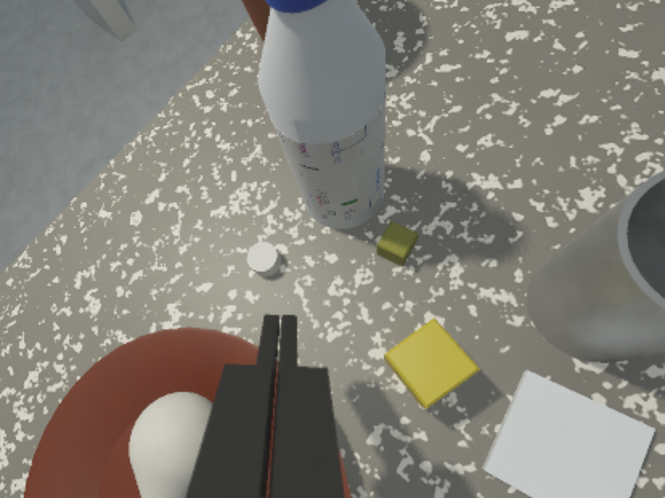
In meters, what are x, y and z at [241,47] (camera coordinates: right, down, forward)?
(-0.088, -0.185, 0.359)

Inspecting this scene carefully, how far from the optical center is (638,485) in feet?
0.68

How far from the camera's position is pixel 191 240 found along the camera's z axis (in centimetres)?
29.2

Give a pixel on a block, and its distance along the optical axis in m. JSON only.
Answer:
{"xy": [429, 363], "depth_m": 0.206}

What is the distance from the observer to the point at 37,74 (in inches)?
63.95

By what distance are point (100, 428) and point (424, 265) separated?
25.3 centimetres

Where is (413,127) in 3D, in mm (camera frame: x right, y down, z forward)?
(57, -88, 303)

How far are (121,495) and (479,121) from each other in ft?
1.19

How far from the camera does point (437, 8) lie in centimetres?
34.1

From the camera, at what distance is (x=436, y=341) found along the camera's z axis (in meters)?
0.21

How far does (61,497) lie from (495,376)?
0.29 m

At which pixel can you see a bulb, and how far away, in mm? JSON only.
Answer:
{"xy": [167, 452], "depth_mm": 177}

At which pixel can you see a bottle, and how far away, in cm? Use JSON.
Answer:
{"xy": [322, 69], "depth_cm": 15.8}

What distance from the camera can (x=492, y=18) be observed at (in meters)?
0.33

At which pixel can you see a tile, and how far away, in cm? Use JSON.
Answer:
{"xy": [569, 453], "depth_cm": 21.0}

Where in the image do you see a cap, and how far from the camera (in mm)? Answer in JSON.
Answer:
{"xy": [264, 259], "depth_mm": 264}

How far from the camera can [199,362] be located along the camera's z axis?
0.24 m

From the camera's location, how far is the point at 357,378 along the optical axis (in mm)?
240
